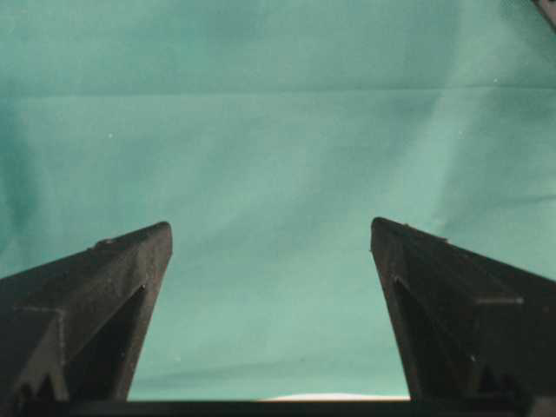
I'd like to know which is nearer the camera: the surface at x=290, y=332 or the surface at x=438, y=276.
The surface at x=438, y=276, by the look of it.
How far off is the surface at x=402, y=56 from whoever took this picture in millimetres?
Depth: 314 mm.
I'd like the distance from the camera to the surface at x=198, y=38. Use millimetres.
The depth is 306 mm.
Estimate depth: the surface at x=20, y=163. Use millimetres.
332 mm or so.
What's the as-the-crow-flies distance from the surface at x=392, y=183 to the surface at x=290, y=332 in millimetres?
Best guess: 126 mm.
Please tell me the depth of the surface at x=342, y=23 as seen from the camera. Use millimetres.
Around 305 mm.
